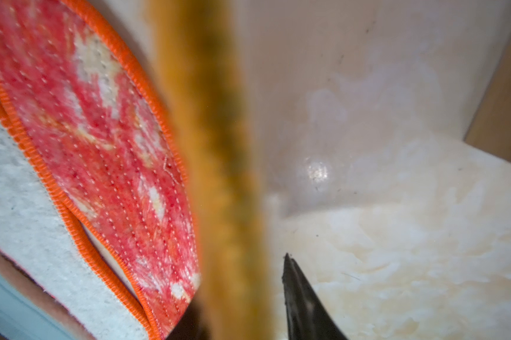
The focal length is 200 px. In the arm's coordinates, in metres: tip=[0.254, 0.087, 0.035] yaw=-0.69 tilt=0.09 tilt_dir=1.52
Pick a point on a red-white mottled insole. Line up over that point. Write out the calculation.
Red-white mottled insole: pixel (86, 115)
Where the gripper would land: (256, 236)
Offset right in the picture ~ -0.077 m
Offset up in the picture ~ 0.065 m
Picture right, in the arm's axes = (cos(yaw), sin(yaw)) = (cos(-0.69), sin(-0.69)) = (0.771, -0.637)
Picture up, in the arm's axes = (-sin(yaw), cos(yaw)) = (0.637, 0.771)
Move = offset right * picture right + offset up * picture up = -0.077 * (0.771, -0.637) + 0.065 * (0.637, 0.771) = (-0.018, 0.099) m
Goal = tip + move = (0.254, 0.087) + (-0.018, 0.099) = (0.236, 0.186) m
Length of the move = sqrt((-0.018)**2 + 0.099**2) = 0.101 m
Lined up before moving (within 0.02 m)? 0.101 >= 0.02, so no
